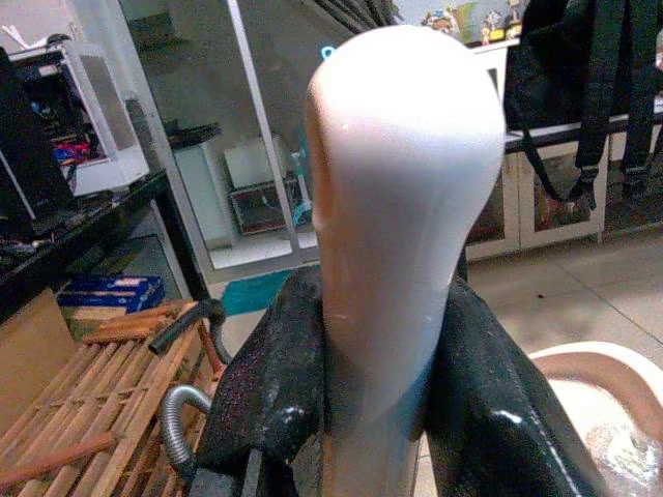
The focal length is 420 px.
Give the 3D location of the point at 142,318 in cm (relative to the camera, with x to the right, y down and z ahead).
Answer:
(-46.4, 17.1, 101.2)

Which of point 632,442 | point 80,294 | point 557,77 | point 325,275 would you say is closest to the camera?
point 325,275

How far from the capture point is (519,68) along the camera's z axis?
34.24 inches

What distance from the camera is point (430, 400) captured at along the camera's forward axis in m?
0.073

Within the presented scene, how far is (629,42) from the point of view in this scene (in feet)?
2.442

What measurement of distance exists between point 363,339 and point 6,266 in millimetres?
1080

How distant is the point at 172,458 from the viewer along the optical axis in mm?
717

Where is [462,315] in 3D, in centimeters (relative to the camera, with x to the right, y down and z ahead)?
(2.1, 1.1, 7.1)

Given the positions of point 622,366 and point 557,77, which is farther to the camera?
point 557,77

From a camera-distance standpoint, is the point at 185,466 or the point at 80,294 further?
the point at 80,294

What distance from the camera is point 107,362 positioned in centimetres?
93.1

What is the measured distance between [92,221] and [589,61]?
4.010 ft

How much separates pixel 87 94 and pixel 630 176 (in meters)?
1.420

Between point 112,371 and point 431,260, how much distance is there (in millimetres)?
986

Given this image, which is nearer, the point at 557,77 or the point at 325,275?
the point at 325,275

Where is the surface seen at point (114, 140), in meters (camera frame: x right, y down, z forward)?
(-0.706, -0.342, 1.342)

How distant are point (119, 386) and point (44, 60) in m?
1.030

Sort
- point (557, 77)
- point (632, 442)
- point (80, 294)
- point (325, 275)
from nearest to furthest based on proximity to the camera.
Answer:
point (325, 275) → point (632, 442) → point (557, 77) → point (80, 294)

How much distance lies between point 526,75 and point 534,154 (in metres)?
0.165

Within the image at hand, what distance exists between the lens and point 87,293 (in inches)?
46.79

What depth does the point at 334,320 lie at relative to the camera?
6.6 cm

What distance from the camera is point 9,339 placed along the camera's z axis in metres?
0.857

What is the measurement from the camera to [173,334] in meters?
0.915
